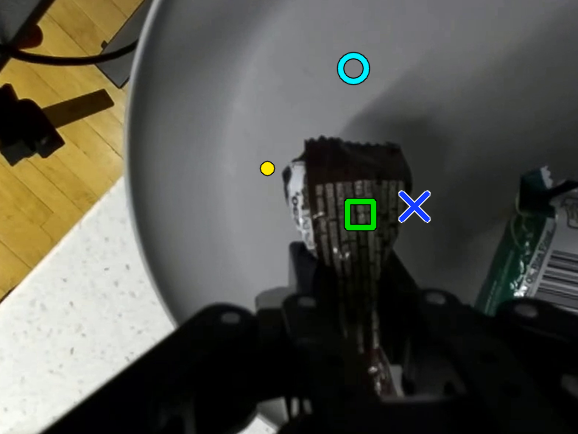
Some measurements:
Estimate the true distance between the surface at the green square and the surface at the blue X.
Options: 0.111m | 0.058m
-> 0.058m
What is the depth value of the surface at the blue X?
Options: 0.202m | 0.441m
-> 0.202m
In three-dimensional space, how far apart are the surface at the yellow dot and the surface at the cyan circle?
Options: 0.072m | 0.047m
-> 0.047m
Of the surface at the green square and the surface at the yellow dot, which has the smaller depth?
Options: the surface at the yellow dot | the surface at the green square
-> the surface at the green square
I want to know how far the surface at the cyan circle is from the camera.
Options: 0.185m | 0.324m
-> 0.185m
